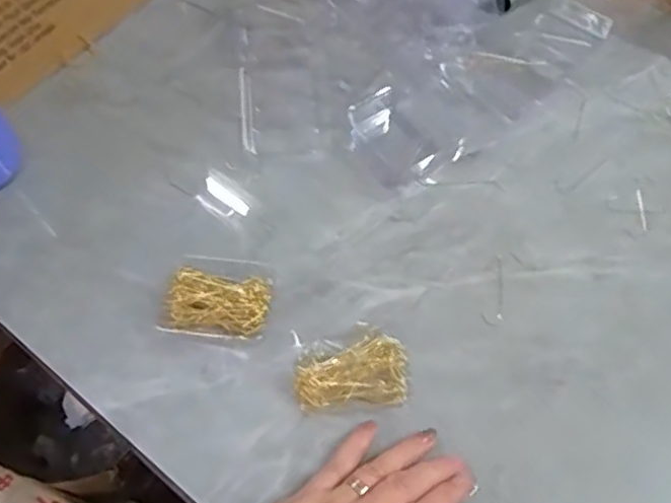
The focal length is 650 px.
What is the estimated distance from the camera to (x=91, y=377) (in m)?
0.437

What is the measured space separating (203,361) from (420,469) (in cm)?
16.2

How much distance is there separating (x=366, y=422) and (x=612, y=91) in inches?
14.49

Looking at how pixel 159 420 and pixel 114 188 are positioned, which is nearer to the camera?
pixel 159 420

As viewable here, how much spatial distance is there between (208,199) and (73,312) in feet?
0.435

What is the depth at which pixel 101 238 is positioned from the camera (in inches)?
20.02

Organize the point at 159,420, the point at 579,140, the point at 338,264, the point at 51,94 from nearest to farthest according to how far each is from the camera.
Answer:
1. the point at 159,420
2. the point at 338,264
3. the point at 579,140
4. the point at 51,94

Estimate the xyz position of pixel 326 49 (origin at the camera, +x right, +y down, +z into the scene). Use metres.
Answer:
(-0.008, -0.185, 0.599)

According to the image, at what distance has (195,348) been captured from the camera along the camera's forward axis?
1.458 feet

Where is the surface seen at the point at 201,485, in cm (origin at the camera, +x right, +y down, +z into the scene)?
(-8.2, 14.3, 39.6)

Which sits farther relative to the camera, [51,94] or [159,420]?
[51,94]

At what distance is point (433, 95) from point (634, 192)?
0.180 meters

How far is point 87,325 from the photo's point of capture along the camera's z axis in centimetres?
46.2

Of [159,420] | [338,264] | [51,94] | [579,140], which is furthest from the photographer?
[51,94]

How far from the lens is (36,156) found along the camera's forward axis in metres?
0.564

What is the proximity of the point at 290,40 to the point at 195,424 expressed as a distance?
14.28 inches

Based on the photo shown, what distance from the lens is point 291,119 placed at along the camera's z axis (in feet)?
1.828

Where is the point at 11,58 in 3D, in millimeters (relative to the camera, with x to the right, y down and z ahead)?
(-288, -171, 578)

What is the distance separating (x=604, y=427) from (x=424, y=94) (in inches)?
12.06

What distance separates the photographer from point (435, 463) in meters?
0.378

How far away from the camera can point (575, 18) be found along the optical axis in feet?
2.009

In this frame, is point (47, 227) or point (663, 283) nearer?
point (663, 283)

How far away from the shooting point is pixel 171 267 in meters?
0.482
